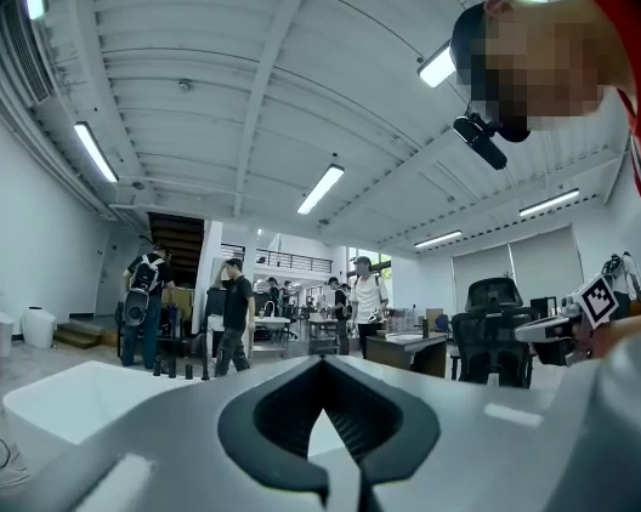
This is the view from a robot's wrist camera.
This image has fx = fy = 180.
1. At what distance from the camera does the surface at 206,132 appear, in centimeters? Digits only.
179.5
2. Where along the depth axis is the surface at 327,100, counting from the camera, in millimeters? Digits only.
1518
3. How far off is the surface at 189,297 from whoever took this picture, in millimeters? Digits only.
2935
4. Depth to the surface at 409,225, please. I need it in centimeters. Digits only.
399.6
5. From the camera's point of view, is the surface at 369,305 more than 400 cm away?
nope
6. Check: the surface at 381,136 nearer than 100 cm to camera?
nope
